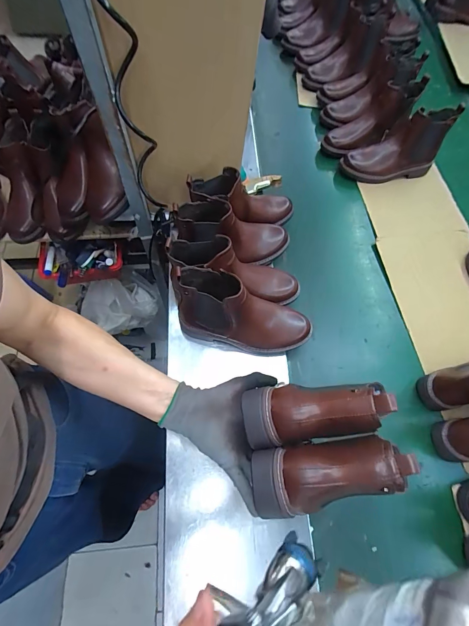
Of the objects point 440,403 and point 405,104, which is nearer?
point 440,403

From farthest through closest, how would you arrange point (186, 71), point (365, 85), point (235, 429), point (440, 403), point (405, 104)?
point (365, 85)
point (405, 104)
point (440, 403)
point (186, 71)
point (235, 429)

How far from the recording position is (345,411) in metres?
0.334

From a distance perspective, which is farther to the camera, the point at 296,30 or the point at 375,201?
the point at 296,30

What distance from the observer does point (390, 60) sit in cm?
87.1

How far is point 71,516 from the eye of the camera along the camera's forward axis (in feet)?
1.466

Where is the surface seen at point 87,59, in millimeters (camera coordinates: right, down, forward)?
(-199, -344, 424)

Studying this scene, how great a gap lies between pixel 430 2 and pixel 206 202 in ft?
5.032

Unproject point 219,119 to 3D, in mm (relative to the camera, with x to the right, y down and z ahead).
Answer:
(-31, -406, 654)

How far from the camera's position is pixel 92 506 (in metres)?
0.530

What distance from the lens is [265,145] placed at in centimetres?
102.5

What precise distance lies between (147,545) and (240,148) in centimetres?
134.0

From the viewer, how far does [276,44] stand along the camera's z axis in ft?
3.748

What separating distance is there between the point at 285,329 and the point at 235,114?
446mm

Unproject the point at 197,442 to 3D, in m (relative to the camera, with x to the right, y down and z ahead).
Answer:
(-0.044, 0.153, 0.369)

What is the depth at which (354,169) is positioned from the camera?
0.877m

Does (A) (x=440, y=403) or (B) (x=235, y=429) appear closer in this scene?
(B) (x=235, y=429)

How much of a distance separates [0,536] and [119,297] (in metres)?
0.737

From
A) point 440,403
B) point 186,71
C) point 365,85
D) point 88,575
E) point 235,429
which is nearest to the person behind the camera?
point 235,429

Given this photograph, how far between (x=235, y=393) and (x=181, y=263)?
242 mm

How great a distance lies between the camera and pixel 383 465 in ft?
1.011

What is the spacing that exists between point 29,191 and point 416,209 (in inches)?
37.83

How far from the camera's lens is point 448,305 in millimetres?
748
